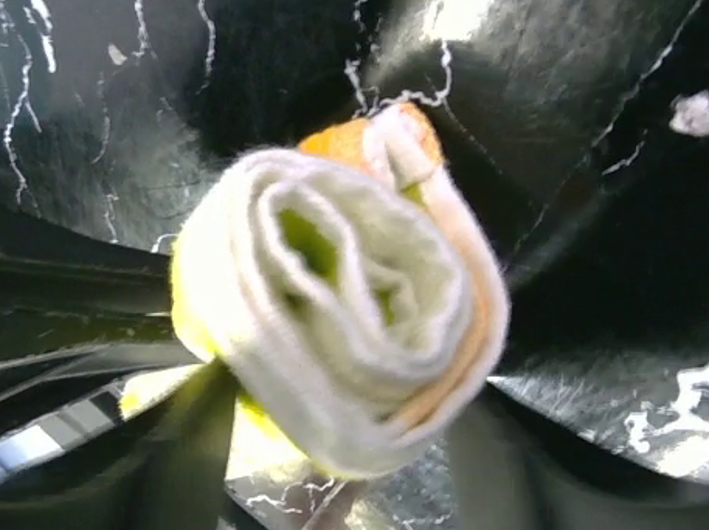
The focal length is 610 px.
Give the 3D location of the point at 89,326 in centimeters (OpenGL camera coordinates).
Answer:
(-6.0, -1.4, -13.6)

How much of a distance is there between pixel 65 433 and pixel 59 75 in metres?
0.276

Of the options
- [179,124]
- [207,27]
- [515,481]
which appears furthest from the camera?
[179,124]

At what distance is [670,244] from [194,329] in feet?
0.274

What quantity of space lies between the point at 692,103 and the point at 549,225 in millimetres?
32

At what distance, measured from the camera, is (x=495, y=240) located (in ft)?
0.402

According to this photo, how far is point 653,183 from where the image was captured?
9.9 cm

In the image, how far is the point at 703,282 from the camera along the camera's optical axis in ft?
0.337

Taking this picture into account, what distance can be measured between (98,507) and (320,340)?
4.0 cm

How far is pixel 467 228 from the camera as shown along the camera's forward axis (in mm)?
108

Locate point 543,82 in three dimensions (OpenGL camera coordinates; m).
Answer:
(0.031, 0.030, -0.100)

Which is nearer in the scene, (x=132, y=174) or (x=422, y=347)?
(x=422, y=347)

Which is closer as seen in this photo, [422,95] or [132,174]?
[422,95]

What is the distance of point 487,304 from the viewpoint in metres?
0.102

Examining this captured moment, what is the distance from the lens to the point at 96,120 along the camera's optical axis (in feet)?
0.597

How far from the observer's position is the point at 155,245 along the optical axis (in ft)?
0.662

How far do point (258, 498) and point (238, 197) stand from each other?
21.6 centimetres

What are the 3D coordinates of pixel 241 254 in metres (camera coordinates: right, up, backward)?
(-0.018, 0.002, -0.094)

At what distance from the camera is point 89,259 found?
0.449 ft

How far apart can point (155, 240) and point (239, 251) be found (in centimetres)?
11.7

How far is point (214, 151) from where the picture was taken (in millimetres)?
158

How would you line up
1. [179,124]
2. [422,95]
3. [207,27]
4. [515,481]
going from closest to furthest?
[515,481] → [422,95] → [207,27] → [179,124]

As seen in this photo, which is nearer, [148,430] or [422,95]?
[148,430]
